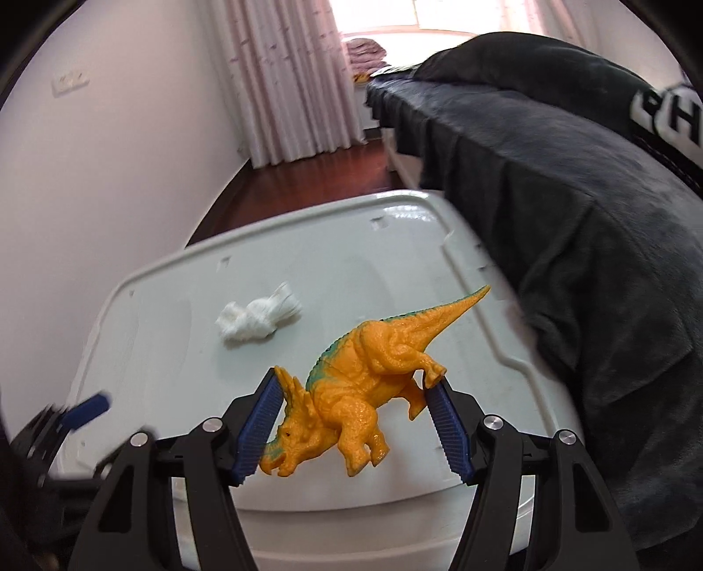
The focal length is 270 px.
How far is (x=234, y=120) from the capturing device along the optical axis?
1.436 meters

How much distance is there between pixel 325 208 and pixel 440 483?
0.372 meters

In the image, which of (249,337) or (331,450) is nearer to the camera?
(331,450)

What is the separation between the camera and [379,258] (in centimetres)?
30.4

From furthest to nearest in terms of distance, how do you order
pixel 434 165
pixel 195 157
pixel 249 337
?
pixel 195 157
pixel 434 165
pixel 249 337

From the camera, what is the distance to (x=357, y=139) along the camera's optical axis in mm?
1669

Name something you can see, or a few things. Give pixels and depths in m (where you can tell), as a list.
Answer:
- white lid [176,352]: 0.270 m
- white wall [110,154]
- dark wood floor [317,185]: 1.389 m

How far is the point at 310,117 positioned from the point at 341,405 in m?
1.925

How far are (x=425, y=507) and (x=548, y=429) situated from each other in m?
0.107

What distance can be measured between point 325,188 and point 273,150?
70.7cm

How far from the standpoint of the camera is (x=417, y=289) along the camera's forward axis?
26.4cm

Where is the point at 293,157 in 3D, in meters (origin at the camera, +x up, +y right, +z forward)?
(1.049, -0.429, 1.692)

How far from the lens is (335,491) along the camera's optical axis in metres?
0.156

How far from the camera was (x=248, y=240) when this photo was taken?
388 millimetres

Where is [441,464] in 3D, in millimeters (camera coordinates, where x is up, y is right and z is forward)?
(-110, 61, 155)

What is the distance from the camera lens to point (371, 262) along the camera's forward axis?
30.3 centimetres

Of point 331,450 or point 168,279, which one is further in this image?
point 168,279

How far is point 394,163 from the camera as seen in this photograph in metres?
1.106
